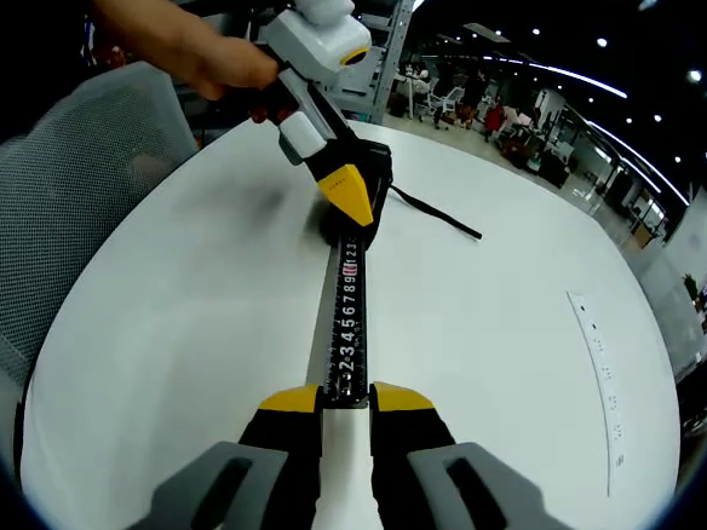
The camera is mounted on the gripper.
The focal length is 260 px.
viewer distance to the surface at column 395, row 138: 20 in.
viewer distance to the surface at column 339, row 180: 7 in.
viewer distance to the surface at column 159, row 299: 6 in.
